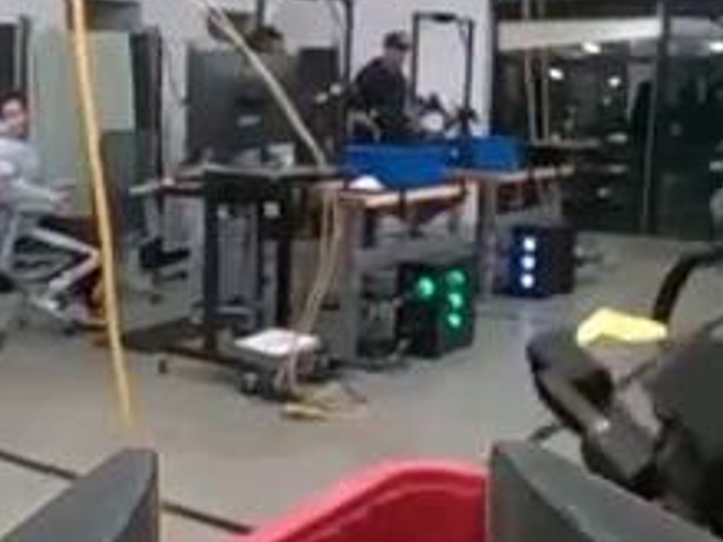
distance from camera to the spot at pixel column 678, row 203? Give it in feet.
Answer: around 19.2 ft
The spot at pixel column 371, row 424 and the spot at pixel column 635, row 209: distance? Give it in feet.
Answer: around 8.4 ft
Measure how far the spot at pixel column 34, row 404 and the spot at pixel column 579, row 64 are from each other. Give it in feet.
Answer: around 11.3 ft
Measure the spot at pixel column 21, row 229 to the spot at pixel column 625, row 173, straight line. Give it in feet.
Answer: around 10.4 ft
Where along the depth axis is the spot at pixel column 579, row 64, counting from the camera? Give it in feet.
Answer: around 19.3 ft
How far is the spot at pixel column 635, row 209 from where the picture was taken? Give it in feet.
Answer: around 19.3 ft
